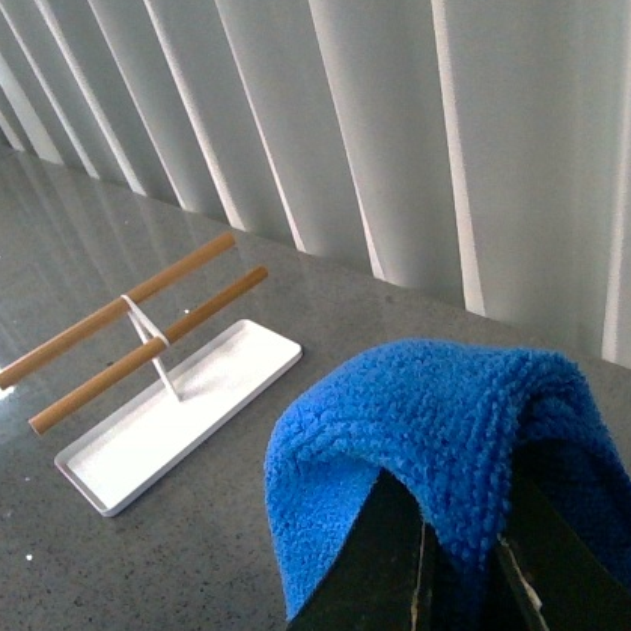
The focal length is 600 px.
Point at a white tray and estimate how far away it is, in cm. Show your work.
Location: (154, 431)
Endpoints: (80, 490), (269, 330)
Apparent size = √((269 − 80)² + (490 − 330)²) = 248 px
Actual size ≈ 25.3 cm
Distance from the camera = focal length × actual size ÷ apparent size = 600 × 25.3 ÷ 248 = 61.2 cm
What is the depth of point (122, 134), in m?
1.063
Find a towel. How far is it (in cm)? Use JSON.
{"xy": [438, 413], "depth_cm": 8.4}
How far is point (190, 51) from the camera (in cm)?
77.0
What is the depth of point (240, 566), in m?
0.465
